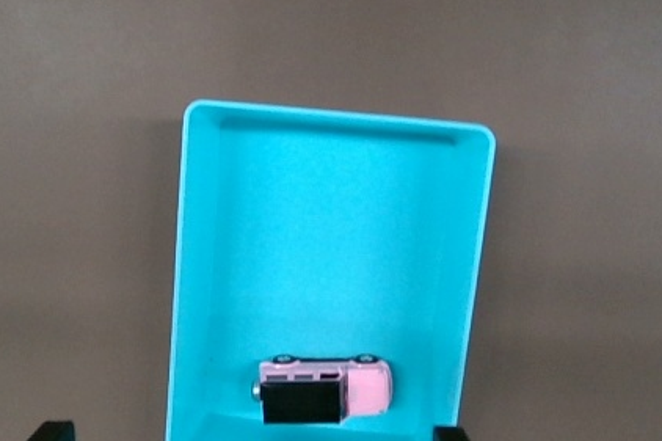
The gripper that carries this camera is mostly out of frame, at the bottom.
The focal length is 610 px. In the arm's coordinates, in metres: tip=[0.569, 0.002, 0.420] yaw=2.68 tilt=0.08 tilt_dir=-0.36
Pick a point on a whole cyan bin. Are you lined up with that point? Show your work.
Whole cyan bin: pixel (331, 226)
Where the gripper would land: (318, 225)
Error right in the image ≈ 0.013 m
Error up in the image ≈ 0.000 m
Image right, in the arm's axes = (cos(yaw), sin(yaw)) = (cos(2.68), sin(2.68)) = (-0.895, 0.445)
Image up, in the arm's axes = (-sin(yaw), cos(yaw)) = (-0.445, -0.895)
Move = error right × image right + error up × image up = 0.013 × (-0.895, 0.445) + 0.000 × (-0.445, -0.895) = (-0.012, 0.006) m
Target = tip + move = (0.569, 0.002) + (-0.012, 0.006) = (0.557, 0.008) m
Length of the move = √((-0.012)² + 0.006²) = 0.013 m
Lined up (within 0.02 m)? 0.013 < 0.02, so yes
